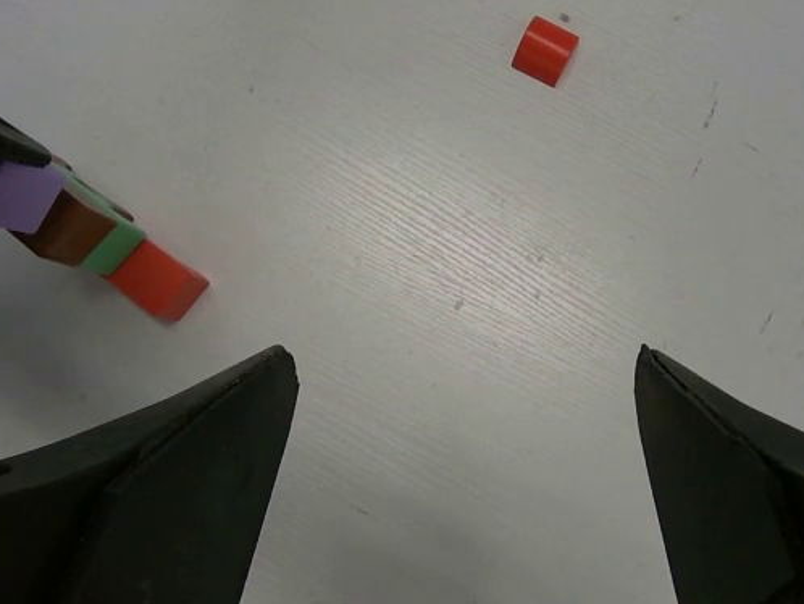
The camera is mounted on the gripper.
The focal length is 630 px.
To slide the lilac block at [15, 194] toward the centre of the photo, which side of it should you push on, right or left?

left

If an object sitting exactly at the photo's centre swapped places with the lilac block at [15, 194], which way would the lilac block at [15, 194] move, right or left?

right

